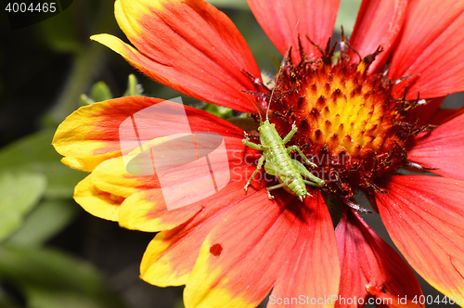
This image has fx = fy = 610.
the flower center disc span across	2.4 centimeters
the green grasshopper at [281, 154] max extent	2.6 centimeters
the red and yellow petal at [109, 117] actual length	2.5 centimeters
